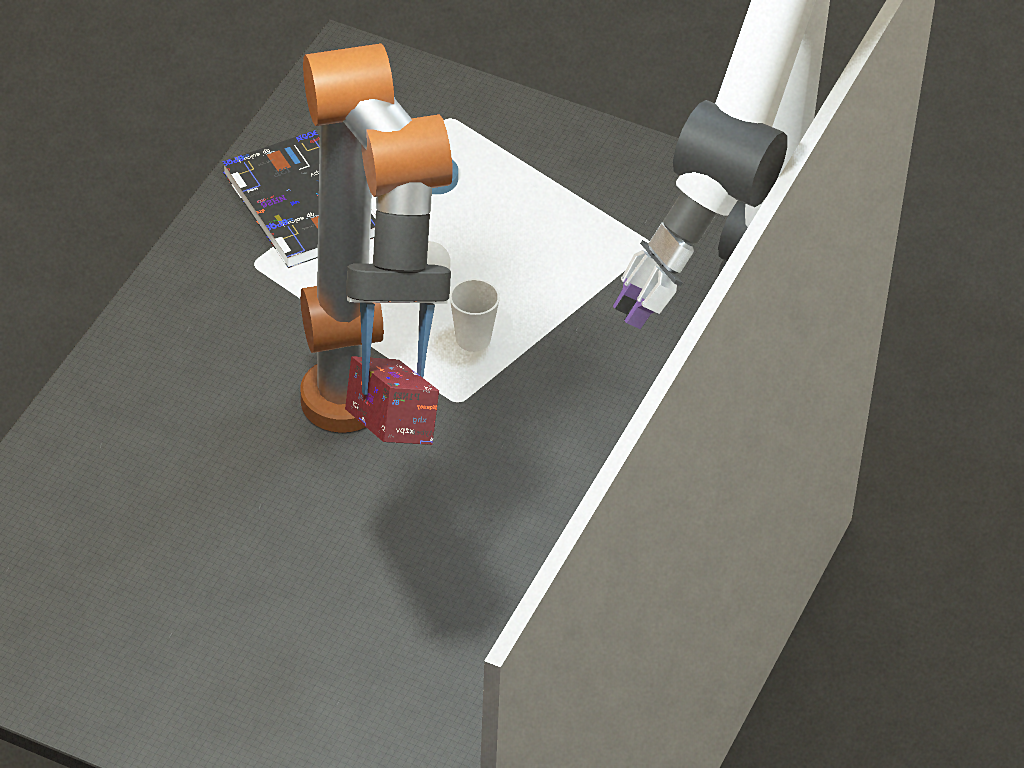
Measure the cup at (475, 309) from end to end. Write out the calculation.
Real size ~ 10.3 cm
Opposite edges: (475, 279), (475, 351)
Size in pixels = 351 - 279 = 72 px
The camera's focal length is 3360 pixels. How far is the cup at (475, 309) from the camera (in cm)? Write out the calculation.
Distance = focal length * real size / size in pixels = 3360 * 10.3 / 72 = 480.7 cm
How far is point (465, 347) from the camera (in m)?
4.827
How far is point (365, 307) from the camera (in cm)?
425.6
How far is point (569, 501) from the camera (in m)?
4.645
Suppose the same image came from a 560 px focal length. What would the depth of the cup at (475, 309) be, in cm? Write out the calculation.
Distance = focal length * real size / size in pixels = 560 * 10.3 / 72 = 80.1 cm
